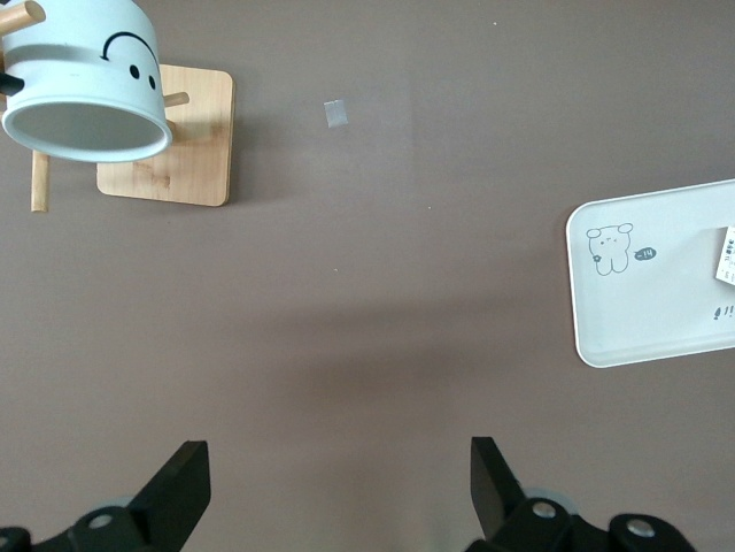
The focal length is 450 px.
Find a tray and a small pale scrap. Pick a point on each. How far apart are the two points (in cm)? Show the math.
Tray: pixel (649, 301), depth: about 57.6 cm
Small pale scrap: pixel (335, 108), depth: about 54.1 cm
Gap in the image plane: about 47.0 cm
Depth gap = 57.6 - 54.1 = 3.5 cm
Distance = sqrt(gap in the image plane^2 + depth gap^2) = sqrt(47.0^2 + 3.5^2) = 47.1 cm
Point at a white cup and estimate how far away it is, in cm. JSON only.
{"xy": [93, 51], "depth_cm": 26.5}
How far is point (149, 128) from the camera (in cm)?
31.8
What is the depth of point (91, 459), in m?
0.613
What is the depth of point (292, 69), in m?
0.534
